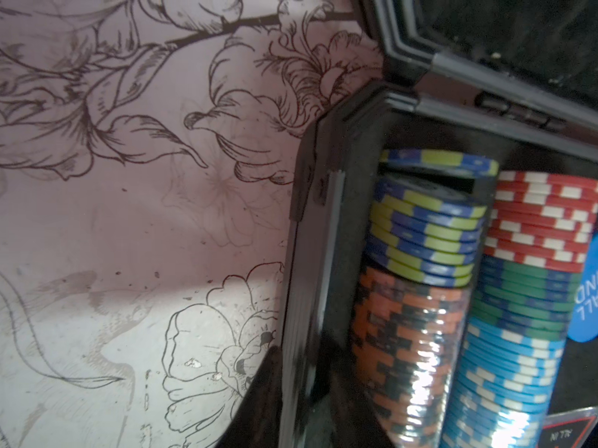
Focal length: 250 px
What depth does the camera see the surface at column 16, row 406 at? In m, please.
Close to 0.113m.

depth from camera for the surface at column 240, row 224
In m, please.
0.121m, roughly.

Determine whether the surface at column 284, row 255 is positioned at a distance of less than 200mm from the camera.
yes

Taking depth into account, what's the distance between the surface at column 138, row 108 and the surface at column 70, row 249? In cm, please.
Looks like 6.1cm.

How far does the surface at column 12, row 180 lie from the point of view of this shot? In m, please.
About 0.098m from the camera.

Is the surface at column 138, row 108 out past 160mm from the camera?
no

